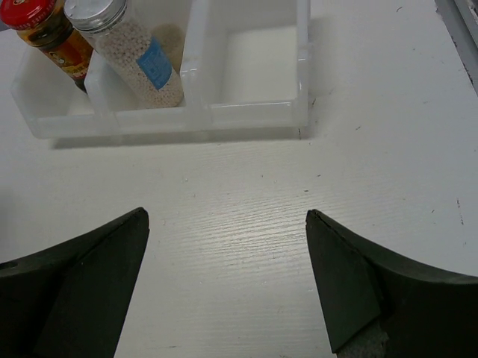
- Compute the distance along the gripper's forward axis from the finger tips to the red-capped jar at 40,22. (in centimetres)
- 25.0 cm more.
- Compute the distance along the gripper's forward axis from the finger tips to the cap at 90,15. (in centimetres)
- 19.6 cm more.
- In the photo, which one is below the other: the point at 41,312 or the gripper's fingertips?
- In the photo, the point at 41,312 is below the gripper's fingertips.
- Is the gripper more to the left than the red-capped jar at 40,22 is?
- no
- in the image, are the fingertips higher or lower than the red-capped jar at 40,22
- In the image, the fingertips appear lower than the red-capped jar at 40,22.
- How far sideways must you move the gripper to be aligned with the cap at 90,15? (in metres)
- 0.127 m left, more or less.
